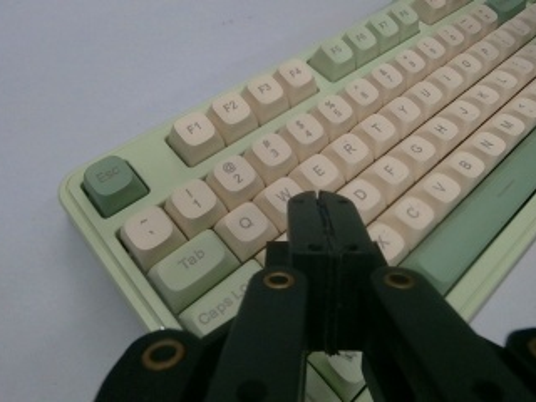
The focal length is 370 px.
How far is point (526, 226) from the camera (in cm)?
14.8
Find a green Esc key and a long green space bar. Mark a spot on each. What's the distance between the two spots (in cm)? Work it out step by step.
Green Esc key: at (114, 183), depth ≈ 13.3 cm
Long green space bar: at (499, 193), depth ≈ 14.9 cm
Gap in the image plane ≈ 15.1 cm
Depth gap = 14.9 - 13.3 = 1.6 cm
Distance = √(gap in the image plane² + depth gap²) = √(15.1² + 1.6²) = 15.2 cm
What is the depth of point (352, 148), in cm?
15.7
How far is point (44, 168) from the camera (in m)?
0.18
